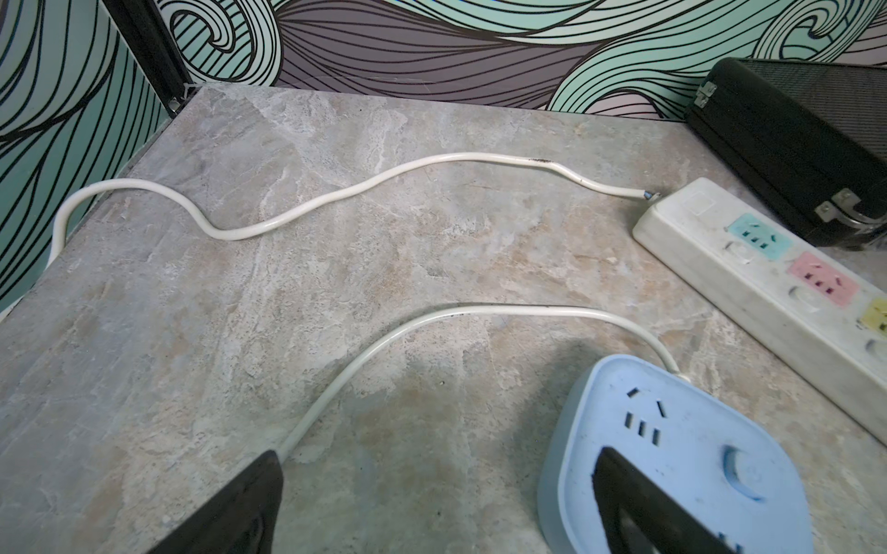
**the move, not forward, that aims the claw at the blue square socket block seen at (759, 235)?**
right 0.235 m, up 0.015 m

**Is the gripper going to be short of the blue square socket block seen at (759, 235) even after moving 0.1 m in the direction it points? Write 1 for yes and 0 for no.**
1

